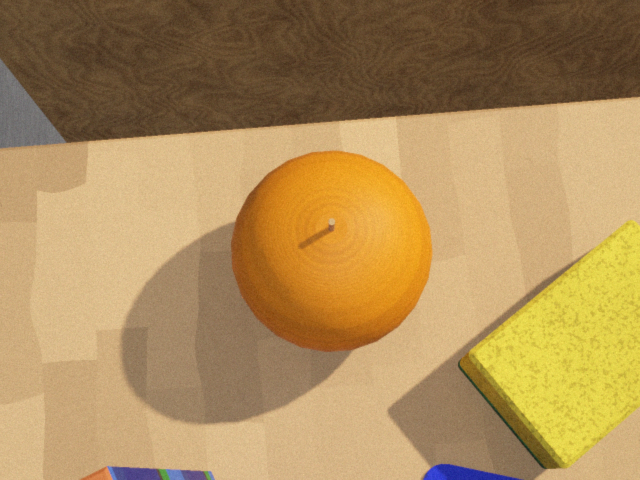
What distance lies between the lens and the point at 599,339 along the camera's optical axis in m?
0.399

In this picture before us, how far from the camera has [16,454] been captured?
42.8cm

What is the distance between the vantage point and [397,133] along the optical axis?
0.461 m

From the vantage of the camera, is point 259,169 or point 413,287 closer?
point 413,287

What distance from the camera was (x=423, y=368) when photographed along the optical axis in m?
0.435

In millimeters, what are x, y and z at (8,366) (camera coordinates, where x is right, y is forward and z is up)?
(-138, 437, -56)

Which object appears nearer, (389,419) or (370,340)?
(370,340)

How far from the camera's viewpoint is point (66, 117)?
83.9 cm

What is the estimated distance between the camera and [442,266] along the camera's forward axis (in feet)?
1.462

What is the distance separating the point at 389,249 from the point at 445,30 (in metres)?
0.398

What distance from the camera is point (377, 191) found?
0.381m

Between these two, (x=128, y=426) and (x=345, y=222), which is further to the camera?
(x=128, y=426)

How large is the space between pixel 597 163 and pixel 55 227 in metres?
0.251

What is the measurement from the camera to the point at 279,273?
1.228 ft

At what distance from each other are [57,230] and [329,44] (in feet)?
1.137

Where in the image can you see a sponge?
(568, 355)

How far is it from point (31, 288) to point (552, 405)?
0.764 feet

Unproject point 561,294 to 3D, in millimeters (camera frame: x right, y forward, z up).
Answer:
(99, 403, -22)
